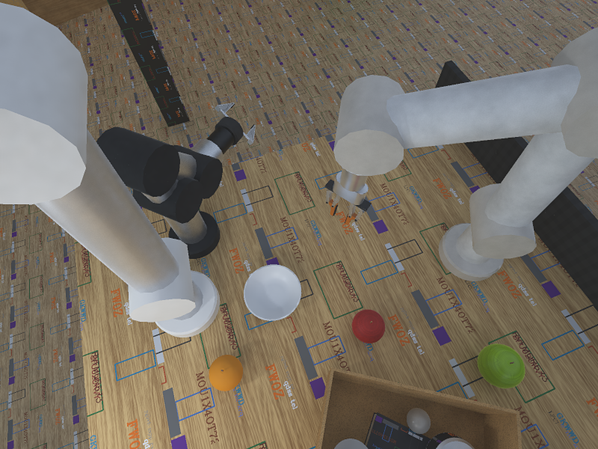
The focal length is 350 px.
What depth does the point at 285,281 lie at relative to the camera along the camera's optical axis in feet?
2.54

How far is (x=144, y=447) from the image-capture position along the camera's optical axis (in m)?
0.64

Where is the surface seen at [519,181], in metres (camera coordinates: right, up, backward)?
(0.337, 0.066, -0.529)

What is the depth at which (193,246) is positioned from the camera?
0.79 m

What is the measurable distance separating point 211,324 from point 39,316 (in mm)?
1247

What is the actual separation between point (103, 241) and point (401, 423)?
1.949 feet

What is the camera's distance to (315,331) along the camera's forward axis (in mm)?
728

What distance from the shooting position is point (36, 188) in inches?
10.97

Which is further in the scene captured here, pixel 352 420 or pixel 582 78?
pixel 352 420

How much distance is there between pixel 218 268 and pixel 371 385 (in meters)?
0.41

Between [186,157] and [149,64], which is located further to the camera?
[149,64]

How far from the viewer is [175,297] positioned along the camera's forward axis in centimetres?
55.8

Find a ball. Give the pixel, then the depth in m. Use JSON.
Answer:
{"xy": [418, 420], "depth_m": 0.591}

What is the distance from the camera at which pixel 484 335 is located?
0.72 meters

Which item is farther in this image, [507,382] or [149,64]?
[149,64]

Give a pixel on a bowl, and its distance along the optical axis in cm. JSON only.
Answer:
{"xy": [272, 292], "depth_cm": 76.5}

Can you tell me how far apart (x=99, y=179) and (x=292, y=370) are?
0.52m

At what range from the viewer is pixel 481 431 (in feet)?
2.08

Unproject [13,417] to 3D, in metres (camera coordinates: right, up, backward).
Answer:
(-1.102, -0.745, -1.336)
